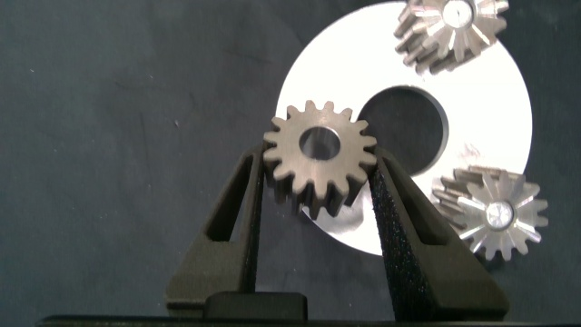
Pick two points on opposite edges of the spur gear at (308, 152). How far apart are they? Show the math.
Actual span ≈ 4.0 cm
Edges: (269, 131), (363, 183)
Apparent span = √((363 − 269)² + (183 − 131)²) = 107 px
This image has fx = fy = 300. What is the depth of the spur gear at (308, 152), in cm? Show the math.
Depth = focal length × actual span / apparent span = 300 × 4.0 / 107 = 11.2 cm
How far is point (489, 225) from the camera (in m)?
0.133
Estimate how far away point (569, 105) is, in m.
0.163
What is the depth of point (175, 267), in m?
0.179
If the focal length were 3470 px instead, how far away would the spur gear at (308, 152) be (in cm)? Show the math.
Depth = focal length × actual span / apparent span = 3470 × 4.0 / 107 = 129.7 cm
